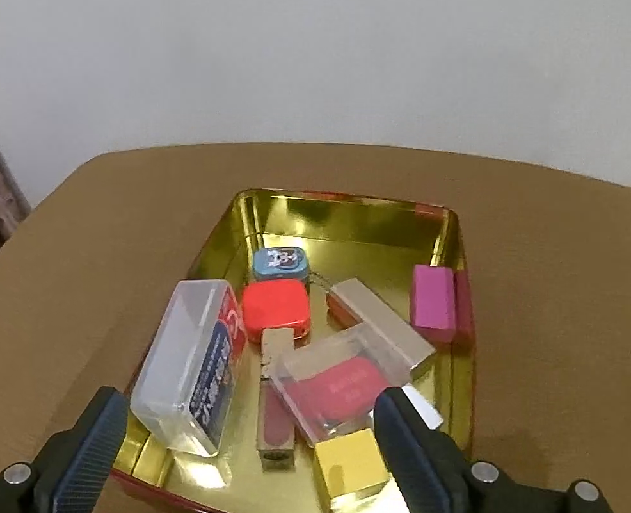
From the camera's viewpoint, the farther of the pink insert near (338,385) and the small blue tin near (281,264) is the small blue tin.
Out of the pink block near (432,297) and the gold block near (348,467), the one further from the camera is the pink block.
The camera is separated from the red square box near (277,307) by 25.3 centimetres.
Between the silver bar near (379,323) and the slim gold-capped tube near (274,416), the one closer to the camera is the slim gold-capped tube.
